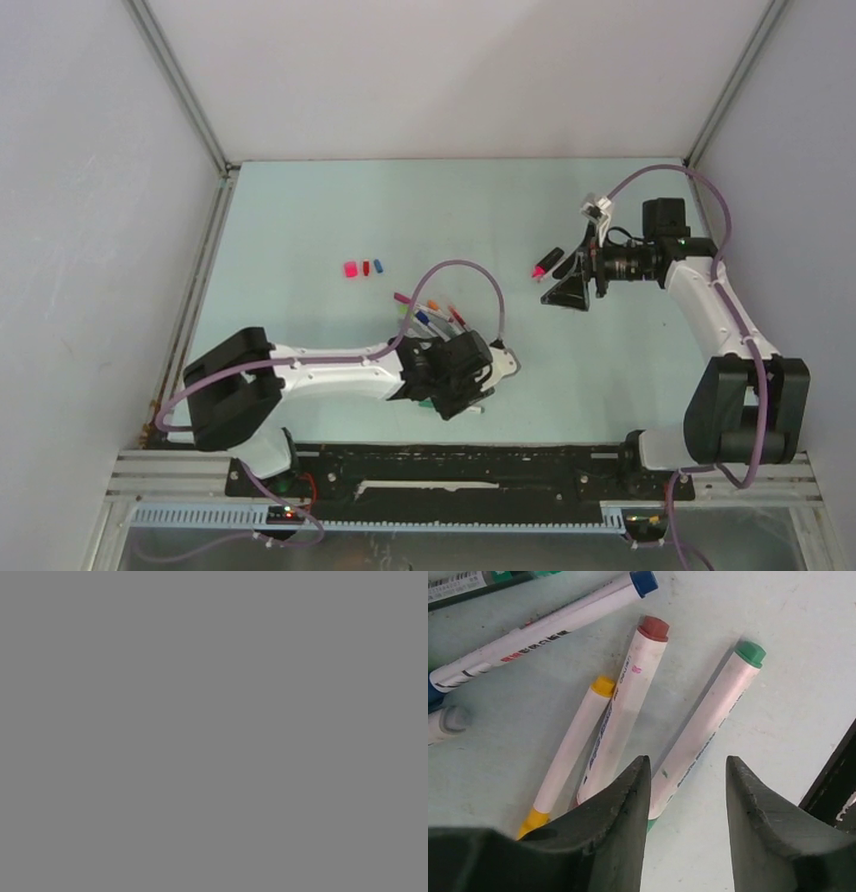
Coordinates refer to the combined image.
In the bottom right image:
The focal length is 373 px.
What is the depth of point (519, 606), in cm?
14.8
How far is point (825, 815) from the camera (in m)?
0.189
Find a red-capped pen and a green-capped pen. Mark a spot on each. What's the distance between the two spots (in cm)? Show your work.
Red-capped pen: pixel (628, 695), depth: about 15.1 cm
Green-capped pen: pixel (714, 718), depth: about 15.8 cm
Offset in the image plane: about 3.6 cm
Depth offset = 15.8 - 15.1 = 0.7 cm
Distance = sqrt(offset in the image plane^2 + depth offset^2) = sqrt(3.6^2 + 0.7^2) = 3.7 cm
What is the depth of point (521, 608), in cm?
14.8
